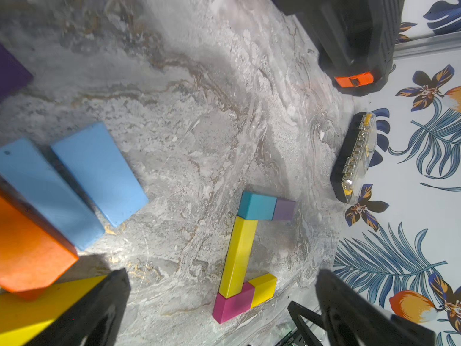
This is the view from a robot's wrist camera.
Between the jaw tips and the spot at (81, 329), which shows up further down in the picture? the spot at (81, 329)
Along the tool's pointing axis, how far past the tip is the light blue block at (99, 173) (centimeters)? roughly 4.6 cm
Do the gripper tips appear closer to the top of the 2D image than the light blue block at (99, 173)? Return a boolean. false
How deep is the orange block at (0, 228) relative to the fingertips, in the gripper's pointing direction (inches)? roughly 0.6 in
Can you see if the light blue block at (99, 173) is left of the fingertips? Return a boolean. true
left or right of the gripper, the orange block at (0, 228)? left
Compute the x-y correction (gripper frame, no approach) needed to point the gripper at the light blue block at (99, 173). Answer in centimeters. left: 7.5 cm, up: 3.1 cm
